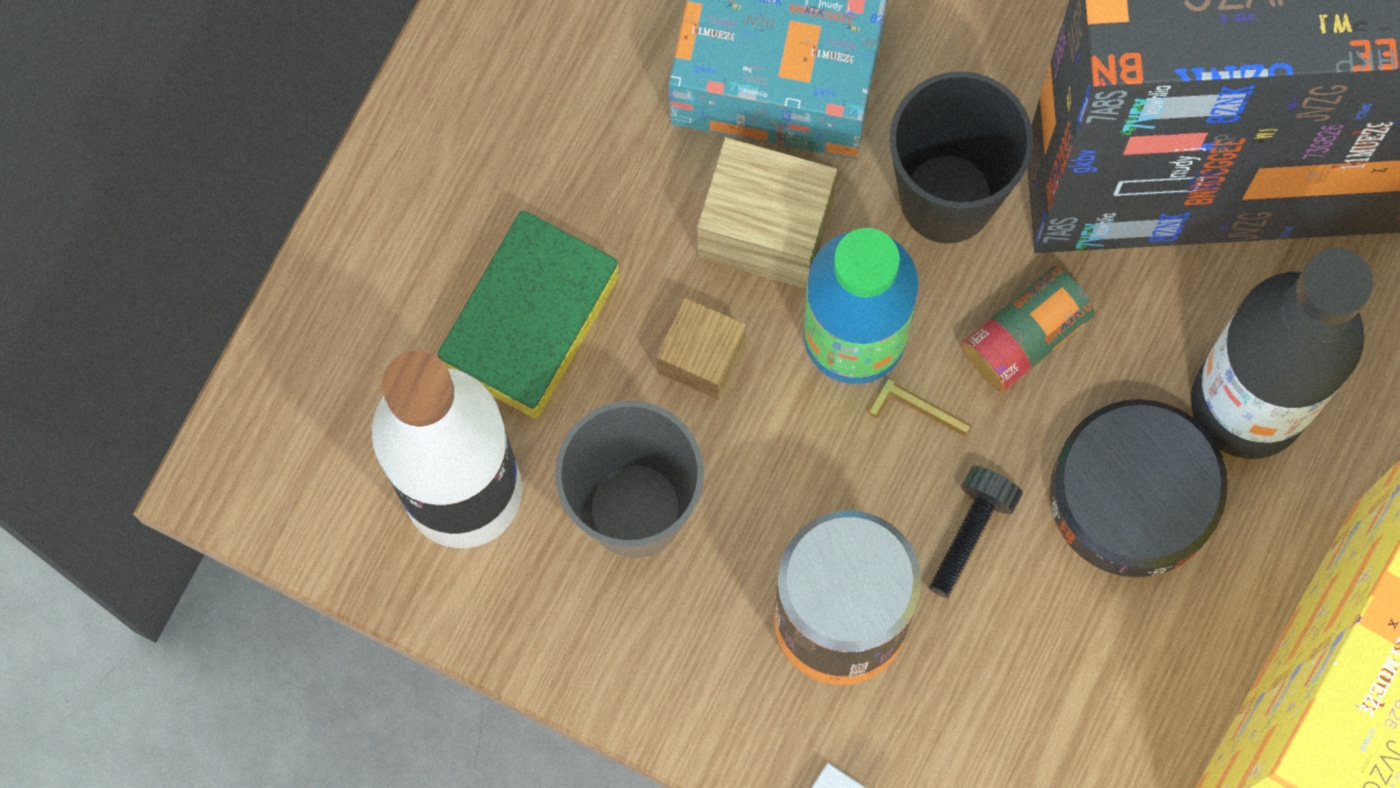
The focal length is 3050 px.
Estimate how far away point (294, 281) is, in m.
1.563
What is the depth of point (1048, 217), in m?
1.499
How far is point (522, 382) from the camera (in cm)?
152.1
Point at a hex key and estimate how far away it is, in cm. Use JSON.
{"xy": [917, 405], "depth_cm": 153.9}
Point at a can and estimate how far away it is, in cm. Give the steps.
Location: (846, 596)
Edge pixels: (777, 584), (914, 611)
Span in pixels = sqrt((914 - 777)**2 + (611 - 584)**2) = 140 px
Actual span ~ 6.4 cm
Distance = focal length * actual span / span in pixels = 3050 * 6.4 / 140 = 139.4 cm
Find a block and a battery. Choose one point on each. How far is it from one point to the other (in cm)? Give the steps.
Block: at (766, 212), depth ~ 150.9 cm
Battery: at (1028, 328), depth ~ 152.0 cm
Difference across the image ~ 14.3 cm
Depth difference = 152.0 - 150.9 = 1.1 cm
Straight-line distance = sqrt(difference across the image**2 + depth difference**2) = sqrt(14.3**2 + 1.1**2) = 14.3 cm
